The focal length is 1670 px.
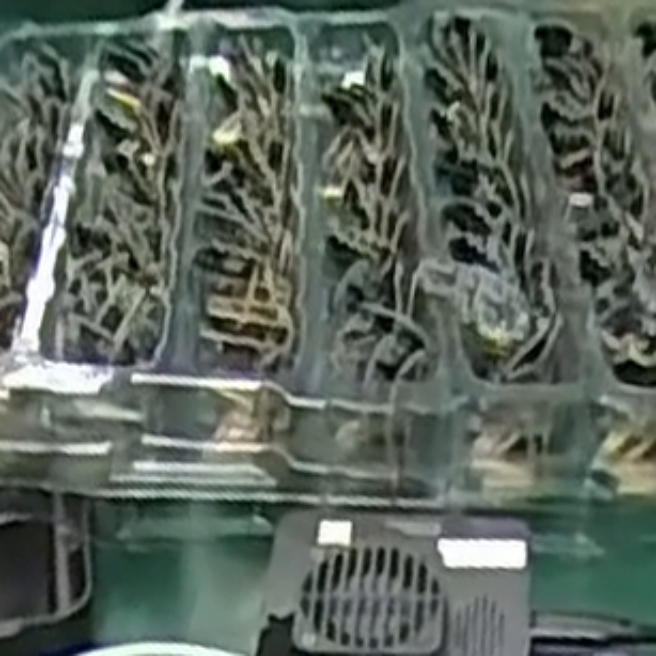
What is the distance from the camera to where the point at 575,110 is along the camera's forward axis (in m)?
0.63

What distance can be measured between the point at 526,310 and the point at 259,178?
12.0 cm

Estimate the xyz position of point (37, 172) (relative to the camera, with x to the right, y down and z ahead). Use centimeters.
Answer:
(-10.3, -5.5, 60.0)

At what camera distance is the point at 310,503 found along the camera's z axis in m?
0.50

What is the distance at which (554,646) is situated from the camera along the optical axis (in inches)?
19.20

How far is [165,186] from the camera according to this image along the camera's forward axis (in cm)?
59.4

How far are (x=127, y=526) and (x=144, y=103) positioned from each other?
215mm

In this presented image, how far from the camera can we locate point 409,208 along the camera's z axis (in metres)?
0.59

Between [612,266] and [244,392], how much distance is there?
5.26 inches

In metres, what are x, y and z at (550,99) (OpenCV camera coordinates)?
(0.084, -0.086, 0.637)

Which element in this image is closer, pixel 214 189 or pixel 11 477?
pixel 11 477

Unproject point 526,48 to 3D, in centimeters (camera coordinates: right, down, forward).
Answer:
(7.9, -11.1, 67.4)

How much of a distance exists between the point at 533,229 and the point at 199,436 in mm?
143

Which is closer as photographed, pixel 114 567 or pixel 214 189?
pixel 114 567

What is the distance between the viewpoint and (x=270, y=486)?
49.3 cm

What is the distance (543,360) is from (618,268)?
0.149 ft

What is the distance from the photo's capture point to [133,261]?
1.790ft

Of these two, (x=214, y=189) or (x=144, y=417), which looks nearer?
(x=144, y=417)

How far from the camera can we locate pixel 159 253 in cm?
55.4

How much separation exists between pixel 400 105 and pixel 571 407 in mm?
181

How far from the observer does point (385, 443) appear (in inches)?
20.27
